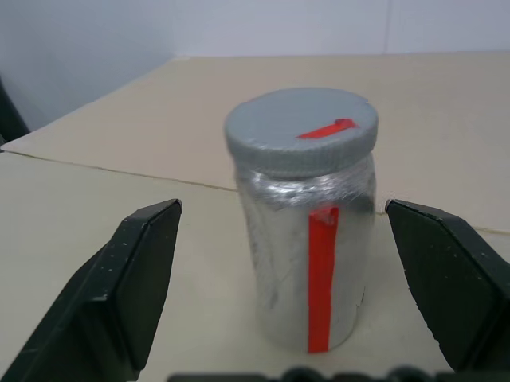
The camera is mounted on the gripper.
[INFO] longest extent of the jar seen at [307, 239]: 0.11m.
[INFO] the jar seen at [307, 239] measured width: 0.04m.
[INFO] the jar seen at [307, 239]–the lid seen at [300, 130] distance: 0.03m.
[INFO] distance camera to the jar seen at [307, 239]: 0.10m.
